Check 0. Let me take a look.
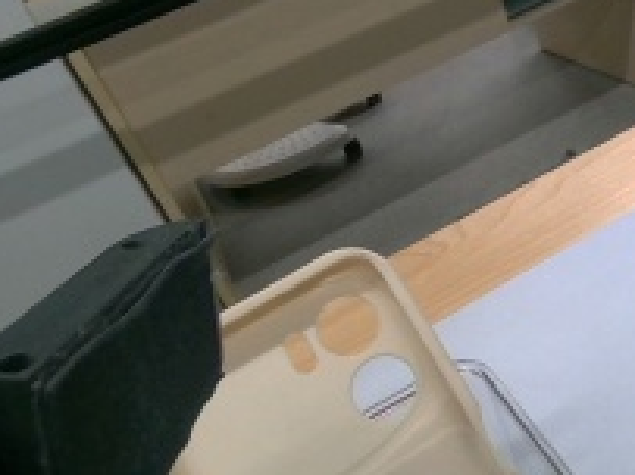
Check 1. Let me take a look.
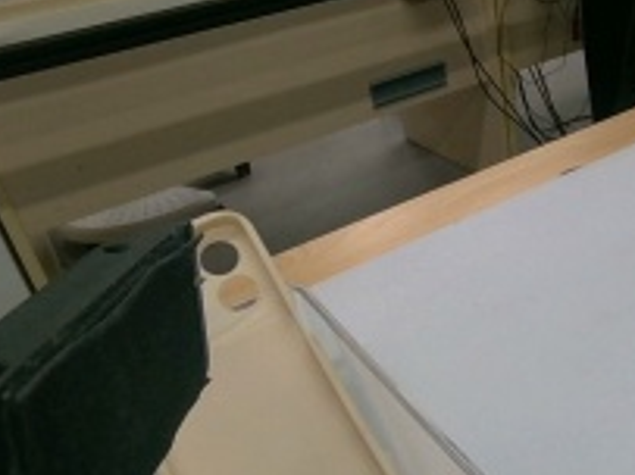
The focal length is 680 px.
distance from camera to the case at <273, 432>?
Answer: 298 millimeters
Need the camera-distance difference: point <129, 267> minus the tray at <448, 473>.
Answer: -223 millimeters
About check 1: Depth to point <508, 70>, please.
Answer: 1754 millimeters
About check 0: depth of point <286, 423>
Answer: 197 millimeters
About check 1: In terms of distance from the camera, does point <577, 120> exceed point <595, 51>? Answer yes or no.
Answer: Yes
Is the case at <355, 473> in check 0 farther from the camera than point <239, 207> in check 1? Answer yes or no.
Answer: No
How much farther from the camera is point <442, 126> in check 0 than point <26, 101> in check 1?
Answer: 521 millimeters
